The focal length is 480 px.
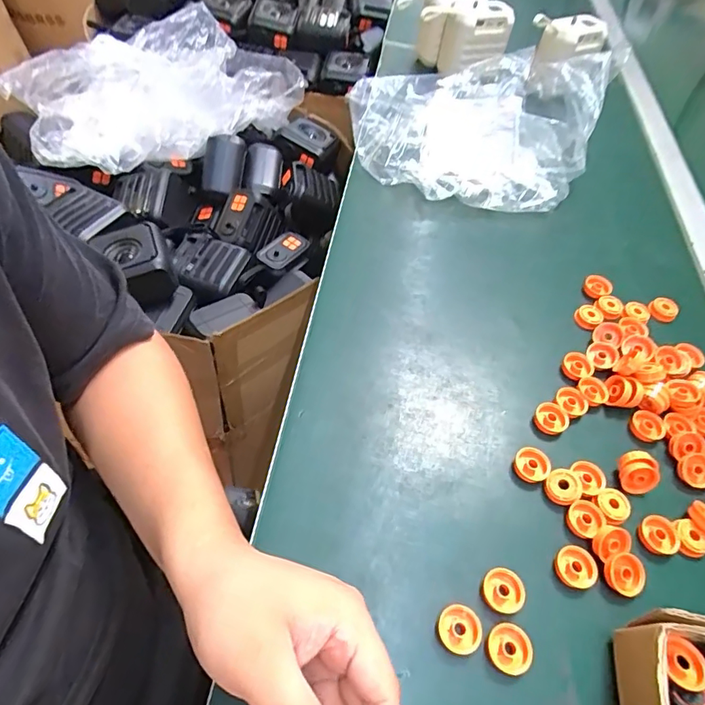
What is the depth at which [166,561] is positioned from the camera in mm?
260

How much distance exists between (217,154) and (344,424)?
0.492 meters

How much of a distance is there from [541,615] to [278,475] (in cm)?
19.5

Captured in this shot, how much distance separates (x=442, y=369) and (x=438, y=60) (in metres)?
0.601

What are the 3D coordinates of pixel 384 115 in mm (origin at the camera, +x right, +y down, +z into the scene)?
(43, -321, 651)

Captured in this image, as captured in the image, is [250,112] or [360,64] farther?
[360,64]

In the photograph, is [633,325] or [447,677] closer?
[447,677]

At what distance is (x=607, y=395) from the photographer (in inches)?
15.71

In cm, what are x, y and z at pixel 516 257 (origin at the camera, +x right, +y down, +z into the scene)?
(17.1, -9.8, 49.9)

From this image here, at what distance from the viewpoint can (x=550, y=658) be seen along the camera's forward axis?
11.42 inches

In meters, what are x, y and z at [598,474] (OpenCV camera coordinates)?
(0.184, 0.091, 0.358)

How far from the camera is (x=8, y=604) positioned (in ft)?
0.876

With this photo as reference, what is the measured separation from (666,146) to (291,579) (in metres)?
0.779

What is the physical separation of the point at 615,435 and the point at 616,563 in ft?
0.360

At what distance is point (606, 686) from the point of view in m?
0.283

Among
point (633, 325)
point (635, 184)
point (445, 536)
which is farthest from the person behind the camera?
point (635, 184)

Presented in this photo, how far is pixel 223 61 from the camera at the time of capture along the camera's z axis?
0.665 metres

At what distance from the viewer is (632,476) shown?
35.3 cm

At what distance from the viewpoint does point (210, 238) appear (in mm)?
636

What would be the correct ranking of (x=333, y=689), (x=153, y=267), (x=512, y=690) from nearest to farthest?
1. (x=333, y=689)
2. (x=512, y=690)
3. (x=153, y=267)

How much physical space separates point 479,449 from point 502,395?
55 mm

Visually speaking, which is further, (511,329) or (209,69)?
(209,69)

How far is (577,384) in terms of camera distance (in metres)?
0.408
